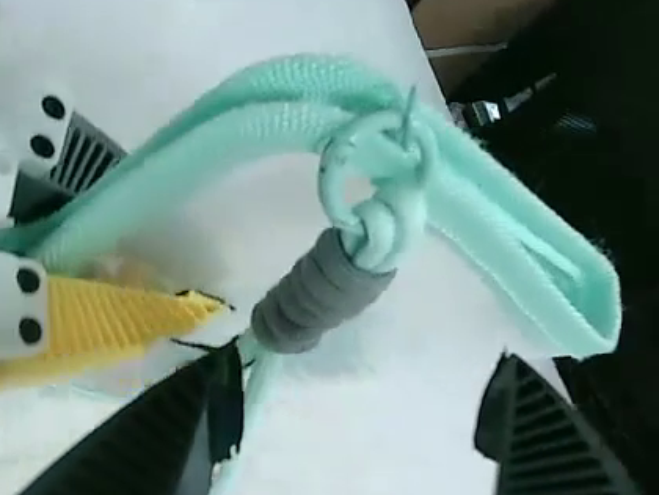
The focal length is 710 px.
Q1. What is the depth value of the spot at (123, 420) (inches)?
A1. 4.4 in

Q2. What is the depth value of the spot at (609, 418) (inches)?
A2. 24.9 in

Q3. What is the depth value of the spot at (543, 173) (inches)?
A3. 26.6 in

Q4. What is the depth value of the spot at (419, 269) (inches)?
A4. 18.1 in

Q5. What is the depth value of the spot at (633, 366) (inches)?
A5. 23.8 in

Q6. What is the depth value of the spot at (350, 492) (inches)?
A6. 14.2 in

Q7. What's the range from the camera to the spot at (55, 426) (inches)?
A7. 11.5 in

